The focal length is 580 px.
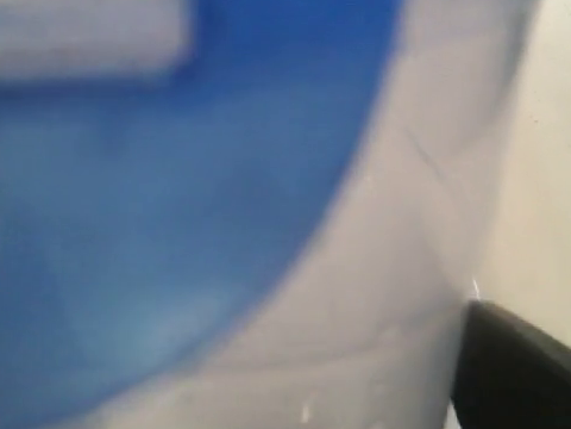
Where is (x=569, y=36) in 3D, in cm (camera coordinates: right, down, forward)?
(22.0, -13.9, 47.5)

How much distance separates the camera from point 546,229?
274 millimetres

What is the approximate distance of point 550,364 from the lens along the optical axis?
8.5 cm

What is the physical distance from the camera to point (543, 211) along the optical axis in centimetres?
28.5

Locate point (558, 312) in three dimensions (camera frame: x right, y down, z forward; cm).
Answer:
(10.3, 3.7, 23.1)

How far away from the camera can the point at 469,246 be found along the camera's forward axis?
267 mm

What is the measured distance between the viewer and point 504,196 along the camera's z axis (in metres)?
0.297

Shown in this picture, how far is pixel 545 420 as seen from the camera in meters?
0.085

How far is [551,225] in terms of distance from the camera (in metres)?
0.275

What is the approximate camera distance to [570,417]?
8.1 cm

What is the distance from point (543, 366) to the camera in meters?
0.086
